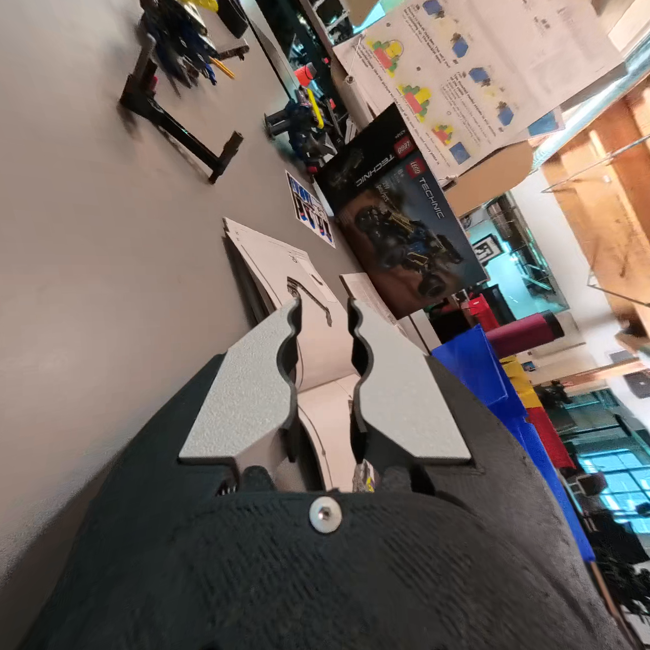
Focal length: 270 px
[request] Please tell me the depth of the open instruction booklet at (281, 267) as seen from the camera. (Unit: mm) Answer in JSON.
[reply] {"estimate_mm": 215}
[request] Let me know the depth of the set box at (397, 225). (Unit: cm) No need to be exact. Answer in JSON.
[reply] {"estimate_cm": 39}
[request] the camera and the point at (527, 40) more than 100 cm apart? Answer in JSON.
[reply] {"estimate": false}
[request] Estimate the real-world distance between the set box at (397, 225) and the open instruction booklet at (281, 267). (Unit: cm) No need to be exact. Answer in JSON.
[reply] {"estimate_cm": 24}
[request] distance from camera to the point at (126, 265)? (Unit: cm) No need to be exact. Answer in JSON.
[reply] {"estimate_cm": 13}
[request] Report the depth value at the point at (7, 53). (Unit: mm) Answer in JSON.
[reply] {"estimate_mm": 124}
